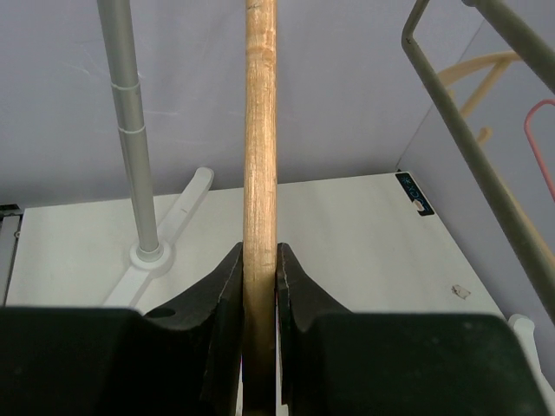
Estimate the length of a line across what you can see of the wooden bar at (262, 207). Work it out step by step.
Physical span: about 1.0 cm
Opposite edges: (244, 207), (275, 207)
Span in pixels = 275 - 244 = 31 px
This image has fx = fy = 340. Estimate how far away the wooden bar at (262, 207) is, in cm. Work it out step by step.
Depth = focal length * physical span / span in pixels = 340 * 1.0 / 31 = 11.0 cm
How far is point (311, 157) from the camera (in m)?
0.646
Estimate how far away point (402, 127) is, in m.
0.651
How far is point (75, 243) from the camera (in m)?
0.491
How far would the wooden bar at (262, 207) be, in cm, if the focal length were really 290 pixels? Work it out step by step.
Depth = focal length * physical span / span in pixels = 290 * 1.0 / 31 = 9.4 cm
